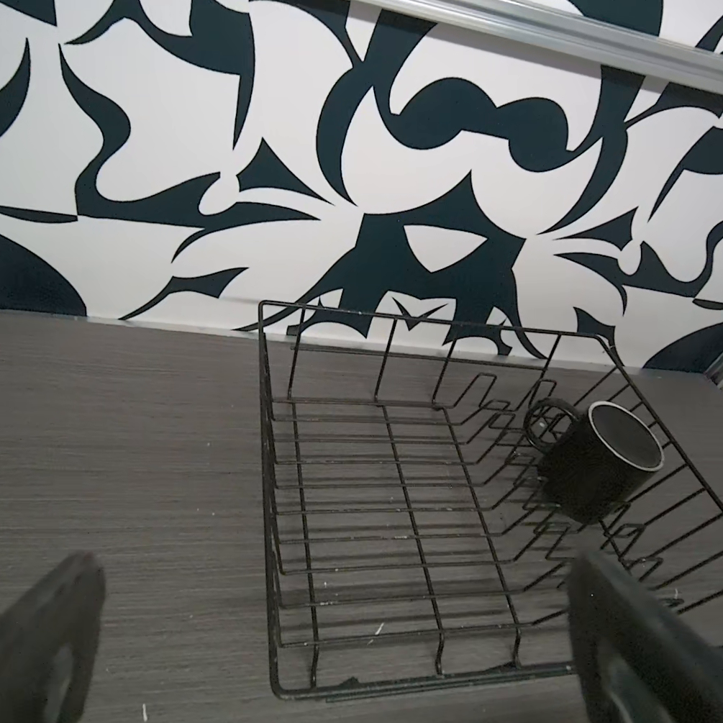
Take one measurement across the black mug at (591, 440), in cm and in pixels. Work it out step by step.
Real size ~ 11.3 cm
Edges: (543, 478), (630, 411)
Size in pixels = sqrt((630 - 543)**2 + (478 - 411)**2) = 110 px
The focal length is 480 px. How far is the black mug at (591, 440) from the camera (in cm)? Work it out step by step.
Distance = focal length * real size / size in pixels = 480 * 11.3 / 110 = 49.3 cm
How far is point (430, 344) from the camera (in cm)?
72.4
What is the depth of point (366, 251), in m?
0.61
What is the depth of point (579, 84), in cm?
53.9
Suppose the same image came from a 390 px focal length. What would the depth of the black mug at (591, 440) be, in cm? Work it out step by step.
Distance = focal length * real size / size in pixels = 390 * 11.3 / 110 = 40.1 cm
